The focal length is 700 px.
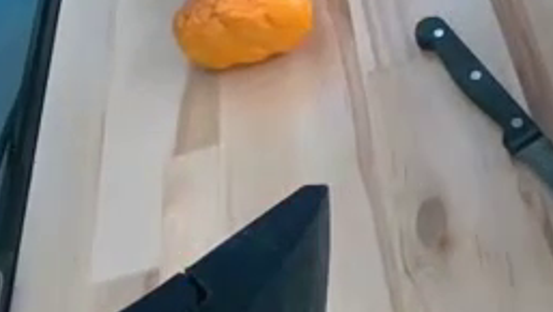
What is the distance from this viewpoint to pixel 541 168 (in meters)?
0.338

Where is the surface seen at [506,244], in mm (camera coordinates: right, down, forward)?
(113, 44, 333)

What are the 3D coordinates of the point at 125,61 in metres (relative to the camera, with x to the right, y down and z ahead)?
(-0.103, -0.068, 0.511)

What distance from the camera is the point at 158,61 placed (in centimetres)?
49.8

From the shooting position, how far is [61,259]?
17.41 inches

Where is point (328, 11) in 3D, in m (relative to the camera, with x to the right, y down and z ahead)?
(0.035, -0.096, 0.458)

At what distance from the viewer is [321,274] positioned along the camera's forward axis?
98 millimetres

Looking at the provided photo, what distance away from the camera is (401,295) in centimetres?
34.3

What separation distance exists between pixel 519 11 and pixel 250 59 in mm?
170

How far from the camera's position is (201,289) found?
2.91 inches

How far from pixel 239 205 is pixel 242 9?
0.382ft

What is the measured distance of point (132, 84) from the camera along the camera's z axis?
49.6 cm

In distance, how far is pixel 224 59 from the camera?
17.73 inches

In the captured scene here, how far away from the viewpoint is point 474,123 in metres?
0.372

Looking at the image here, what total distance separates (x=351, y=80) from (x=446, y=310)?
0.507 feet

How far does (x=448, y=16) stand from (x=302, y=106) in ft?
0.349
